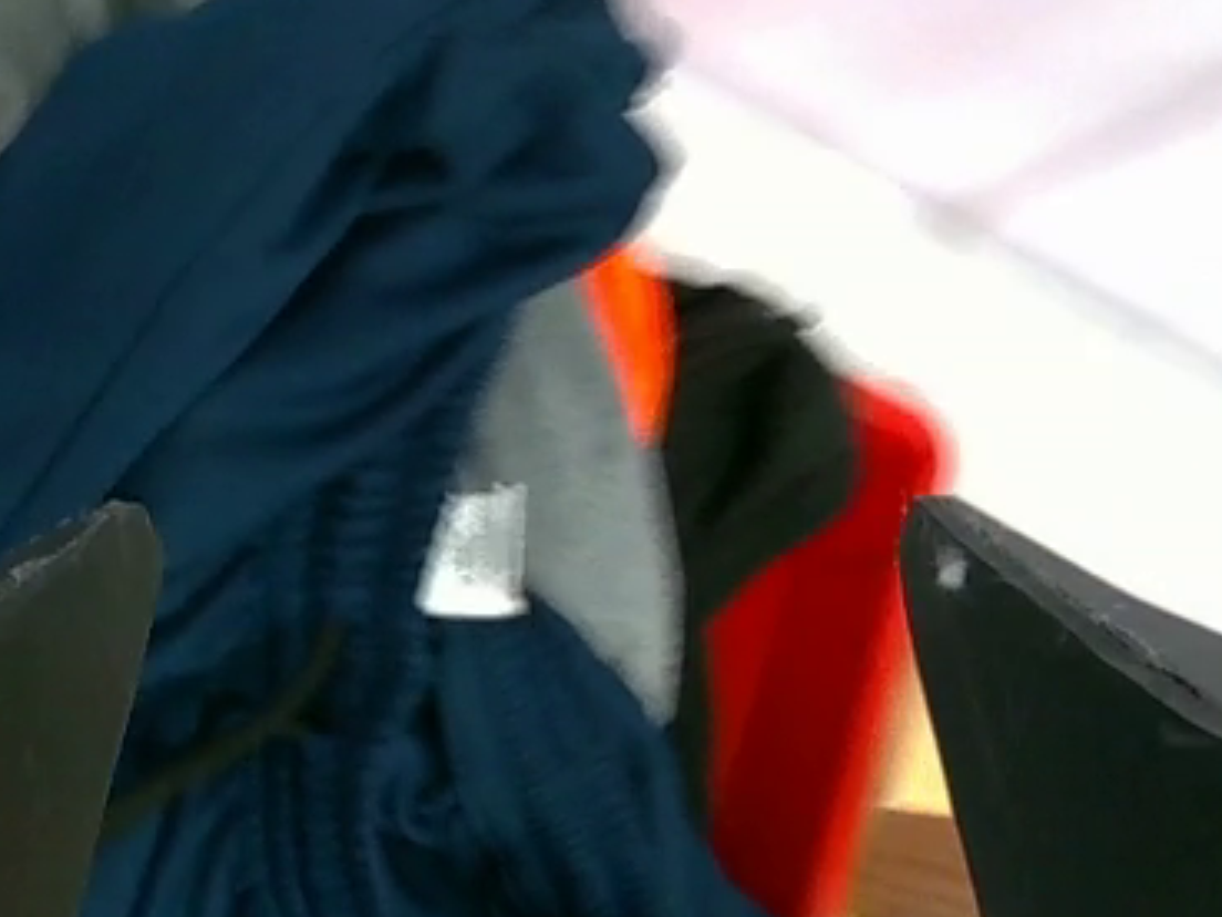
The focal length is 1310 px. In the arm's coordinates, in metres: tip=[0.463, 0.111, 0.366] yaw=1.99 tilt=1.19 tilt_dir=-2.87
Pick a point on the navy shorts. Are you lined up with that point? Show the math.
Navy shorts: at (366, 400)
Going straight down, the gripper lands at: (277, 640)
Gap right in the image ~ 0.014 m
Gap up in the image ~ 0.052 m
Image right, in the arm's axes = (cos(yaw), sin(yaw)) = (cos(1.99), sin(1.99)) = (-0.407, 0.913)
Image up, in the arm's axes = (-sin(yaw), cos(yaw)) = (-0.913, -0.407)
Move = gap right * image right + gap up * image up = 0.014 * (-0.407, 0.913) + 0.052 * (-0.913, -0.407) = (-0.053, -0.008) m
Goal = tip + move = (0.463, 0.111) + (-0.053, -0.008) = (0.410, 0.103) m
Length of the move = sqrt((-0.053)**2 + (-0.008)**2) = 0.054 m
Lined up (within 0.02 m)? 0.054 >= 0.02, so no
